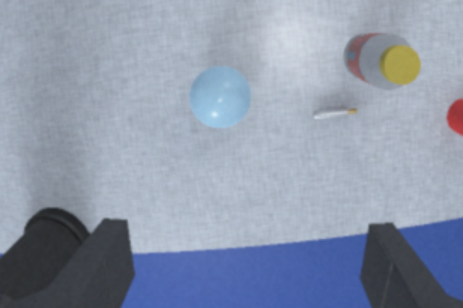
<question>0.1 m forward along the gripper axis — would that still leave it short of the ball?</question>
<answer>yes</answer>
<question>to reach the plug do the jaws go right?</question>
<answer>yes</answer>
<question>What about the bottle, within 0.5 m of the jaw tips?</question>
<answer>yes</answer>
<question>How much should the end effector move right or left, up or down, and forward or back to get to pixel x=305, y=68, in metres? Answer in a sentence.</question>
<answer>The TCP reaches pixel x=305, y=68 after a tool-frame translation of 0.054 m right, 0.035 m up and 0.267 m forward.</answer>
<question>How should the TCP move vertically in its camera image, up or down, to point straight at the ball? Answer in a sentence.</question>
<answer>In the wrist camera image, pointing straight at the ball requires the gripper to move up.</answer>
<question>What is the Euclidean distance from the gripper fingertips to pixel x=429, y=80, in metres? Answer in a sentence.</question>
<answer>Pixel x=429, y=80 sits 0.326 m from the gripper's fingertips.</answer>
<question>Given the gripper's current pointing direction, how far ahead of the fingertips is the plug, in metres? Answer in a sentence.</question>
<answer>Along where the gripper points, the separation between its tips and the plug is 0.254 m.</answer>
